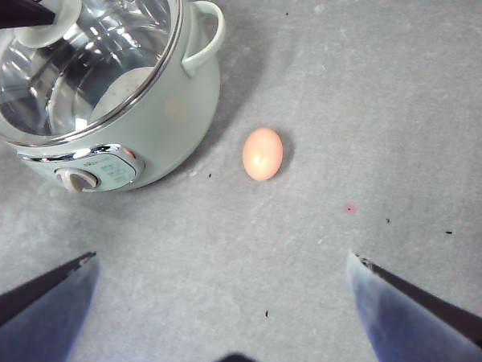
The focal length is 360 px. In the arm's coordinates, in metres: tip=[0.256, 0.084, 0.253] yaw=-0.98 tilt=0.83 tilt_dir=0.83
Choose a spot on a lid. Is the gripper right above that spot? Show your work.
Lid: at (46, 94)
Spot straight below the gripper: (290, 319)
Error right in the picture: about -0.254 m
Error up in the picture: about 0.242 m
Picture right, in the arm's axes = (cos(yaw), sin(yaw)) = (cos(-0.98), sin(-0.98)) = (0.557, -0.830)
Picture up, in the arm's axes = (-sin(yaw), cos(yaw)) = (0.830, 0.557)
Move = error right * picture right + error up * picture up = -0.254 * (0.557, -0.830) + 0.242 * (0.830, 0.557) = (0.059, 0.346) m
New position = tip + move = (0.256, 0.084) + (0.059, 0.346) = (0.315, 0.430) m
Distance to move = sqrt(0.059^2 + 0.346^2) = 0.351 m
Lined up (within 0.02 m)? 0.351 >= 0.02, so no
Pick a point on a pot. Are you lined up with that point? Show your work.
Pot: at (100, 96)
Spot straight below the gripper: (290, 319)
Error right in the picture: about -0.217 m
Error up in the picture: about 0.266 m
Picture right, in the arm's axes = (cos(yaw), sin(yaw)) = (cos(-0.98), sin(-0.98)) = (0.557, -0.830)
Picture up, in the arm's axes = (-sin(yaw), cos(yaw)) = (0.830, 0.557)
Move = error right * picture right + error up * picture up = -0.217 * (0.557, -0.830) + 0.266 * (0.830, 0.557) = (0.100, 0.328) m
New position = tip + move = (0.256, 0.084) + (0.100, 0.328) = (0.356, 0.412) m
Distance to move = sqrt(0.100^2 + 0.328^2) = 0.343 m
Lined up (within 0.02 m)? 0.343 >= 0.02, so no
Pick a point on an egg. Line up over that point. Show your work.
Egg: at (263, 149)
Spot straight below the gripper: (290, 319)
Error right in the picture: about -0.014 m
Error up in the picture: about 0.161 m
Picture right, in the arm's axes = (cos(yaw), sin(yaw)) = (cos(-0.98), sin(-0.98)) = (0.557, -0.830)
Picture up, in the arm's axes = (-sin(yaw), cos(yaw)) = (0.830, 0.557)
Move = error right * picture right + error up * picture up = -0.014 * (0.557, -0.830) + 0.161 * (0.830, 0.557) = (0.126, 0.101) m
New position = tip + move = (0.256, 0.084) + (0.126, 0.101) = (0.382, 0.185) m
Distance to move = sqrt(0.126^2 + 0.101^2) = 0.161 m
Lined up before the move (within 0.02 m)? 0.161 >= 0.02, so no
